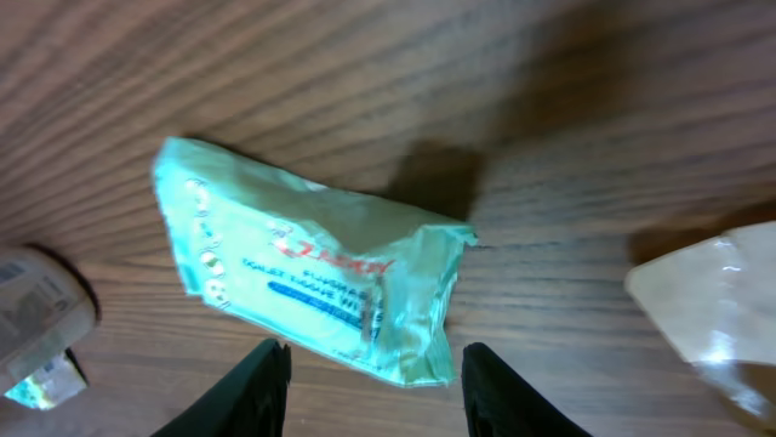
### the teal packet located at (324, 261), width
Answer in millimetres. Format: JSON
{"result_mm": 56}

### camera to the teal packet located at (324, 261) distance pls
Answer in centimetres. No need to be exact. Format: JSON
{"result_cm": 12}

